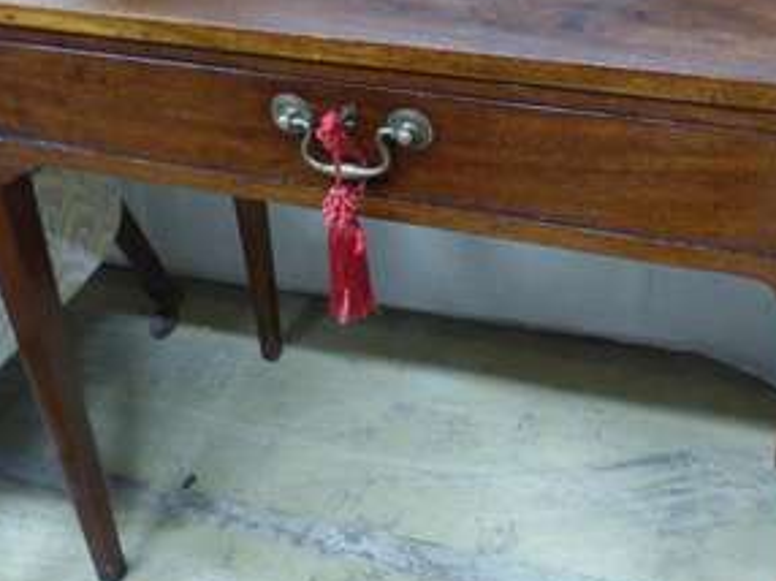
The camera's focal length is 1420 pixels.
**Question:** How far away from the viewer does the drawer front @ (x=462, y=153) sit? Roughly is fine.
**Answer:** I'd estimate 981 millimeters.

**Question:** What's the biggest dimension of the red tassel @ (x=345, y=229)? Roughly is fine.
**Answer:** It's about 152 millimeters long.

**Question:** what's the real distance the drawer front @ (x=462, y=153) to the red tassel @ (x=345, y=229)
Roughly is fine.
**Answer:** About 103 millimeters.

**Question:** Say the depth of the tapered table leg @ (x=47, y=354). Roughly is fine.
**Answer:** I'd say 1280 millimeters.

